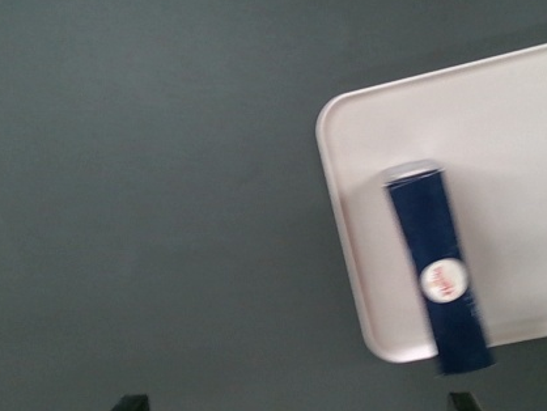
For this photo, is the surface at [528, 350] or the cookie box near [437, 267] closer to the camera?
Answer:
cookie box near [437, 267]
The dark grey table mat near [106, 172] is how far from the camera? Answer in inches. Leave out the unit.
Answer:
19.0
What's the camera depth reading for the surface at [483, 236]? Answer in inches. Leave out the unit.
Answer:
16.9
Tell me how far into the scene the surface at [274, 97] sits, measured from the camera. Answer in inches. Leave out the unit.
Answer:
17.5
does the surface at [11, 144] exceed 11 in in distance from the camera
True or false?
Answer:
True.
In this picture, how far from the camera is the surface at [295, 351]? Answer in inches. Leave out the unit.
Answer:
19.1
What distance separates the surface at [416, 304] from the camera? Answer in inches. Leave out the unit.
Answer:
17.7
What depth does the camera see the surface at [76, 121] at? Answer in inches. Leave out the unit.
Answer:
18.9
